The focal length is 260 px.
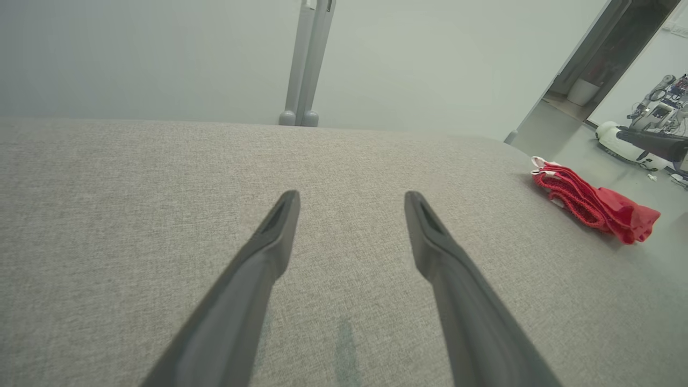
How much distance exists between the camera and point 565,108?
3448mm

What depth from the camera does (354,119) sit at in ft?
2.327

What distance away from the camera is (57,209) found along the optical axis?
0.147 metres

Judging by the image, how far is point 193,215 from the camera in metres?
0.172

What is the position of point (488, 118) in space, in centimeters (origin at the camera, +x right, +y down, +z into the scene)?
(53.0, -24.1, 93.6)

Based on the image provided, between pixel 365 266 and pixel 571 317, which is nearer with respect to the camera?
pixel 365 266

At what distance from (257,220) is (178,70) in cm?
43.4

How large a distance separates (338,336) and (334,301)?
1.9cm

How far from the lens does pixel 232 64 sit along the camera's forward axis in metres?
0.495

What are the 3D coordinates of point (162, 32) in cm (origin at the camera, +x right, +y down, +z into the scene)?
(-29.7, -25.2, 41.7)

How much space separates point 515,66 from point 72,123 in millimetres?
1040

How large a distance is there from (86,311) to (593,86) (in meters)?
5.174

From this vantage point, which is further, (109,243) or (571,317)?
(571,317)

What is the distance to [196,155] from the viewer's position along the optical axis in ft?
0.734

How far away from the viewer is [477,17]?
64.4cm

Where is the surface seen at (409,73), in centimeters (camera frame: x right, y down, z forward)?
(17.4, -29.0, 67.9)

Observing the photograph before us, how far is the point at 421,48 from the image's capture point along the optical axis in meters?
0.642

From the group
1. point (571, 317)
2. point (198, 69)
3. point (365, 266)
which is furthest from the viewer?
point (198, 69)

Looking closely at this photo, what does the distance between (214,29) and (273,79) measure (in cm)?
13.6

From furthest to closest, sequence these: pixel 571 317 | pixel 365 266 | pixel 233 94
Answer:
pixel 233 94
pixel 571 317
pixel 365 266

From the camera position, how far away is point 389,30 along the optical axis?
0.581 metres

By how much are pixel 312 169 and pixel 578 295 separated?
27.1cm
